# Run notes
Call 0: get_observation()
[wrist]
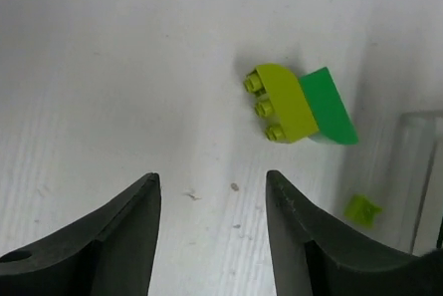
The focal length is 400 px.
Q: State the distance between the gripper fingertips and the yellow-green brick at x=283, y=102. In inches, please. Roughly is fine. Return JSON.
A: {"value_in": 3}
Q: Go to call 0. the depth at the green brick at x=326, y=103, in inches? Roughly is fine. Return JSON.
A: {"value_in": 9}
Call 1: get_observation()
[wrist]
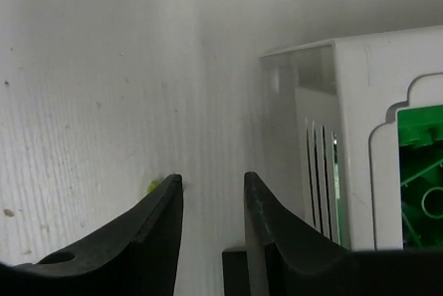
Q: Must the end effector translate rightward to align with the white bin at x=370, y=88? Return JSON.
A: {"value": true}
